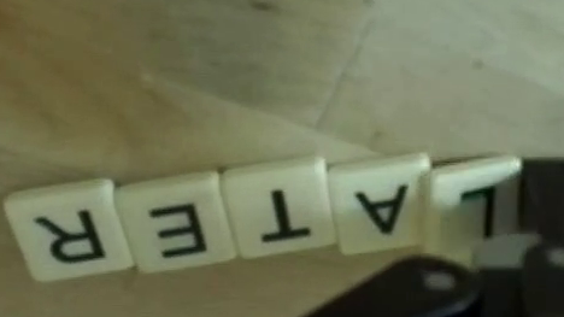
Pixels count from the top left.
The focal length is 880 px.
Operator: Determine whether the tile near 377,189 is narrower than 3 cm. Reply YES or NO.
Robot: YES
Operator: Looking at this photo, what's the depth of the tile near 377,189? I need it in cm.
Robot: 16
